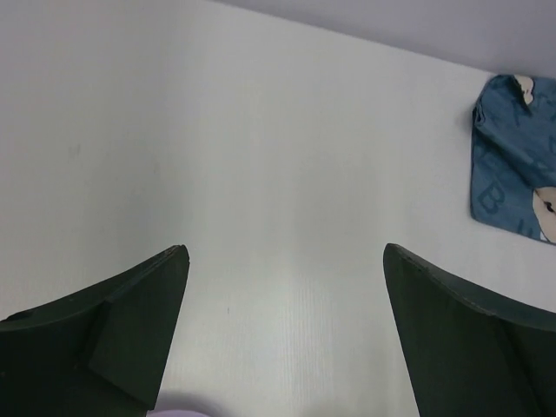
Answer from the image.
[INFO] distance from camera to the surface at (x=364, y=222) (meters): 0.501
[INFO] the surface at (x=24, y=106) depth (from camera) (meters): 0.383
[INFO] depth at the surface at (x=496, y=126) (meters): 0.615
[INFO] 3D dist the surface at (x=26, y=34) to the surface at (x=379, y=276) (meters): 0.548
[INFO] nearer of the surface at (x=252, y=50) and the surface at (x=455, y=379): surface at (x=455, y=379)
